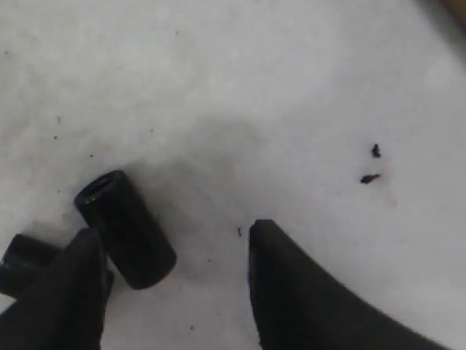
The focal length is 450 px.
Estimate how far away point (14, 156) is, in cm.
14.1
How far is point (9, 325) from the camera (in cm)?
7.5
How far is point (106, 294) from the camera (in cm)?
11.2
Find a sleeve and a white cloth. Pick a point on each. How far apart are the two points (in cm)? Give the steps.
Sleeve: pixel (126, 229), depth ≈ 13.5 cm
White cloth: pixel (153, 27), depth ≈ 13.6 cm
Difference across the image ≈ 6.1 cm
Depth difference = 13.6 - 13.5 = 0.1 cm
Distance = √(difference across the image² + depth difference²) = √(6.1² + 0.1²) = 6.1 cm
